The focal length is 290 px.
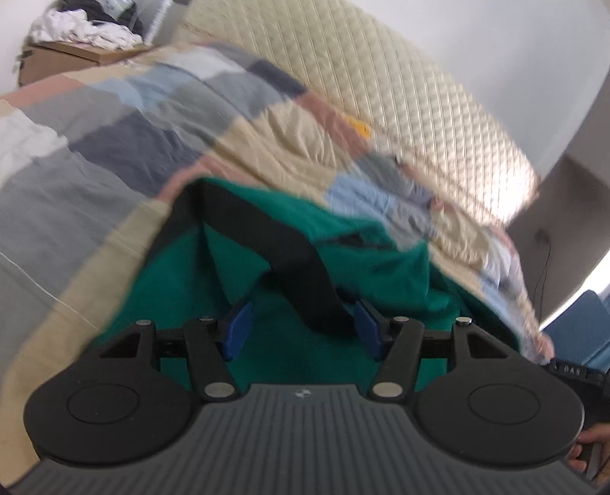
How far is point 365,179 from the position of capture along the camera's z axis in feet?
2.240

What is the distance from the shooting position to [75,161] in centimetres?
26.6

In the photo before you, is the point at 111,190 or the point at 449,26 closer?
the point at 111,190

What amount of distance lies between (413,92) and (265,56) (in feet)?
1.850

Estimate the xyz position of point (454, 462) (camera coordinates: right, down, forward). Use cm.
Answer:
(2.7, 4.1, 3.5)

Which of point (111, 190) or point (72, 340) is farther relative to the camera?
point (111, 190)

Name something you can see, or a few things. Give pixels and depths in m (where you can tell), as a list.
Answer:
- quilted headboard (419, 95): 0.937 m
- green garment (267, 274)
- bed (76, 198): 0.237 m

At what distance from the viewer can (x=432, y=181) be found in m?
1.098

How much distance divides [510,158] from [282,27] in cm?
115.3

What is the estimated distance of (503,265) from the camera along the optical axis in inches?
32.01

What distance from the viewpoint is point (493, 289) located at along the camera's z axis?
0.811 m

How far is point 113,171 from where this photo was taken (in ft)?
0.982

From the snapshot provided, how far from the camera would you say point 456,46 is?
2.908 feet

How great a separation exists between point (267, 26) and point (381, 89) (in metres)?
0.473

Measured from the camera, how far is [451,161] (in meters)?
1.082

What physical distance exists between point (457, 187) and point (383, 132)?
0.446 m

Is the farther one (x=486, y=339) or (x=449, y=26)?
(x=449, y=26)

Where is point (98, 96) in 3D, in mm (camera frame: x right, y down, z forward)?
(-389, -268, 379)
